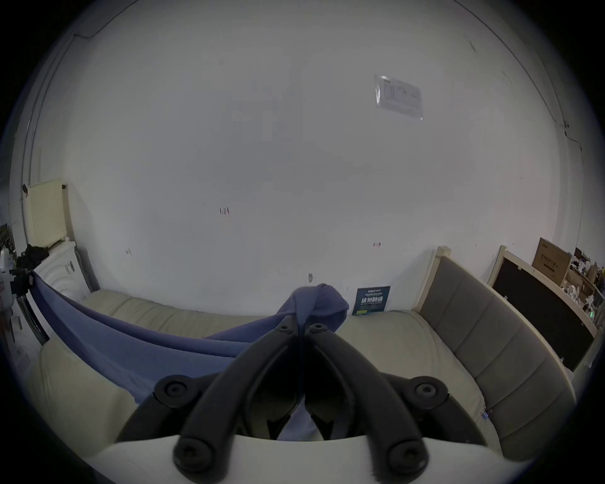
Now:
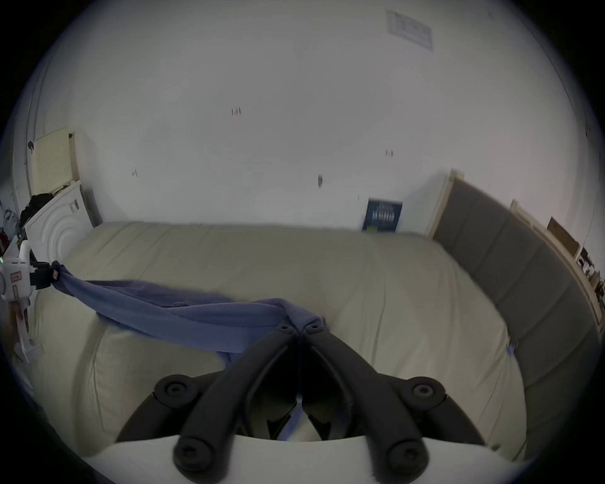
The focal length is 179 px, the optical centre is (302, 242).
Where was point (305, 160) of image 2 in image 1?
[295, 261]
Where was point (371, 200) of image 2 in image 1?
[360, 289]
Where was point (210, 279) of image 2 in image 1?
hidden
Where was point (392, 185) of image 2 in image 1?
[379, 273]
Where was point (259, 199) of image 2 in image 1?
[253, 294]
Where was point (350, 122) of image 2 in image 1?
[338, 221]
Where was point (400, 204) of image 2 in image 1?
[388, 287]
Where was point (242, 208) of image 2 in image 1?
[237, 301]
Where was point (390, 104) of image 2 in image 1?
[379, 196]
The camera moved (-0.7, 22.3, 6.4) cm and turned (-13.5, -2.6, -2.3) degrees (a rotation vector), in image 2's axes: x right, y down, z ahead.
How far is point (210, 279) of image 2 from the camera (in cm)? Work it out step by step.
Match in image 1: hidden, so can't triangulate
Depth by eye: about 44.8 cm
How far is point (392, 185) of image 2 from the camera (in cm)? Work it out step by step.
Match in image 1: (379, 273)
Lens distortion: too large to triangulate
Depth by eye: about 69.1 cm
